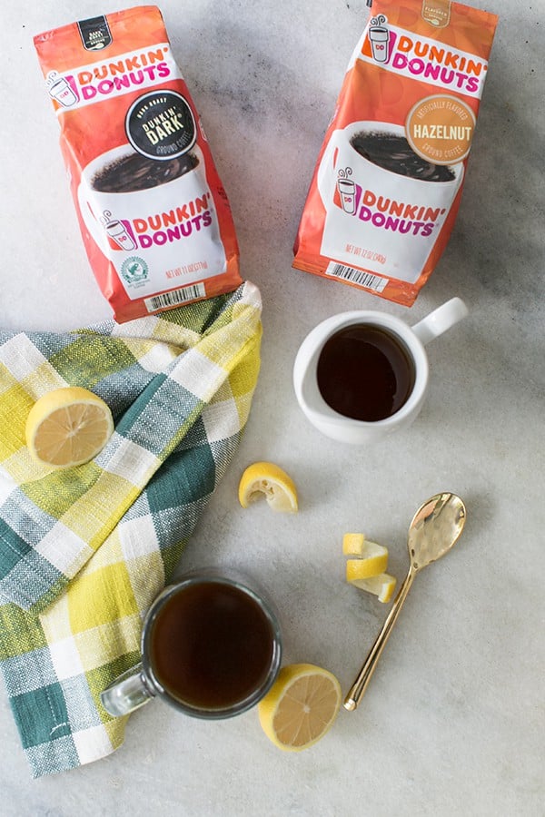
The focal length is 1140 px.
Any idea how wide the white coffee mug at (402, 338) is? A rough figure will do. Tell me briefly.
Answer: About 88 mm across.
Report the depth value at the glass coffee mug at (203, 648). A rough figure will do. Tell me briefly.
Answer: It's about 773 mm away.
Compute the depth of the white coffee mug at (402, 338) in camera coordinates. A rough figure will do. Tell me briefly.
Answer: It's 762 mm away.
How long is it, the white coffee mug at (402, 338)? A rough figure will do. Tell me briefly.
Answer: 127 mm, roughly.
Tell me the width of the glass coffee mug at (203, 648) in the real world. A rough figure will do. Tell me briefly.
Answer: Looks like 99 mm.
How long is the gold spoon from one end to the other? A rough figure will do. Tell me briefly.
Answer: It's 178 mm long.
